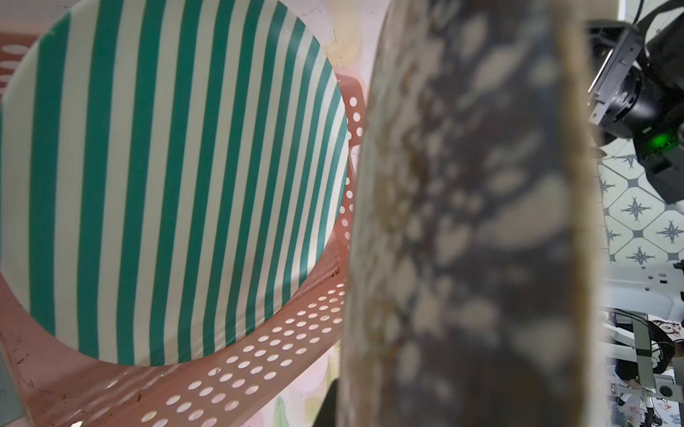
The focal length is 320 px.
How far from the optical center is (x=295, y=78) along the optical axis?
0.257 m

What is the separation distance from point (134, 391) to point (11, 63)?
0.614 feet

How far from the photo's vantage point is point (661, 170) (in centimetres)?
28.0

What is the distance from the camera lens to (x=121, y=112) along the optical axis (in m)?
0.177

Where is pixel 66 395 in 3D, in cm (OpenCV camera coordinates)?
(-15.9, 9.9, 20.7)

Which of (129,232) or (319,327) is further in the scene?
(319,327)

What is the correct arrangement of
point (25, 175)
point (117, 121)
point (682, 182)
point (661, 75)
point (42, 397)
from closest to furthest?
point (25, 175) → point (117, 121) → point (42, 397) → point (661, 75) → point (682, 182)

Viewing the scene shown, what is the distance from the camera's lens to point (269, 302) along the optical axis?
30.7 cm

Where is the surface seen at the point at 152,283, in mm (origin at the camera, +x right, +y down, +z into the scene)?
(-117, 41, 216)

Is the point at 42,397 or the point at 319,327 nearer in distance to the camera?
the point at 42,397

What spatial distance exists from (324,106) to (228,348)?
0.206 metres

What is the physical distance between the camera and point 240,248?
264 millimetres

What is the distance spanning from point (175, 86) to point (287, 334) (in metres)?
0.192

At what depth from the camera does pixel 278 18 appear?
8.97 inches

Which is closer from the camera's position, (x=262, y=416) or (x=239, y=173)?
(x=239, y=173)

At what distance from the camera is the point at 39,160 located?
15.8 centimetres

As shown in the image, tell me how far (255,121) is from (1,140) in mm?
126

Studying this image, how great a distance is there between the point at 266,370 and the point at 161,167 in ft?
0.469

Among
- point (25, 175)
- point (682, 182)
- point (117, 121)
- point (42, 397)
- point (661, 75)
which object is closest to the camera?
point (25, 175)

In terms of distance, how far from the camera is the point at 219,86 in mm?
214

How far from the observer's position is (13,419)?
13.5 centimetres

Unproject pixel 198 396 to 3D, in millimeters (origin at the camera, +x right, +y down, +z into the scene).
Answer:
(-92, 112, 223)

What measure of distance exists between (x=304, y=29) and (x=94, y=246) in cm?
18.7
